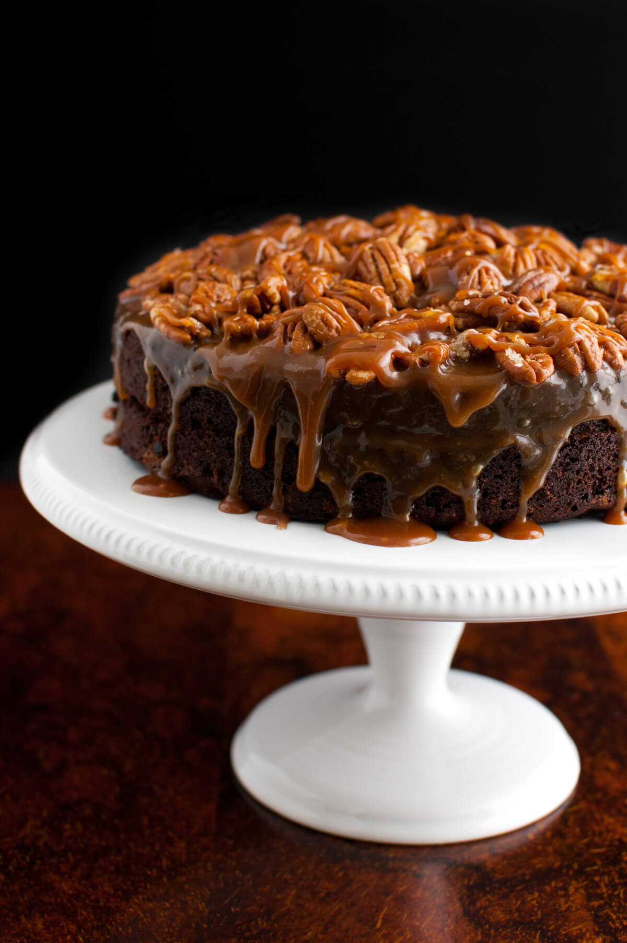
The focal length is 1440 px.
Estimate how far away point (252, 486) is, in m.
0.548
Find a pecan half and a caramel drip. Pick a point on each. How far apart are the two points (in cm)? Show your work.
Pecan half: at (496, 307), depth ≈ 53.6 cm
Caramel drip: at (382, 531), depth ≈ 52.2 cm
Gap in the image plane ≈ 9.3 cm
Depth gap = 53.6 − 52.2 = 1.4 cm
Straight-line distance = √(gap in the image plane² + depth gap²) = √(9.3² + 1.4²) = 9.4 cm
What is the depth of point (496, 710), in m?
0.683
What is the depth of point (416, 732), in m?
0.654
